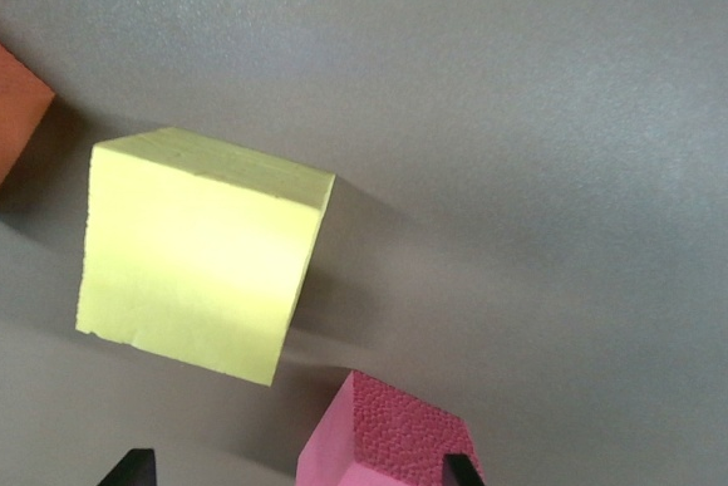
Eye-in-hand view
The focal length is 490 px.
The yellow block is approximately 0.062m in width.
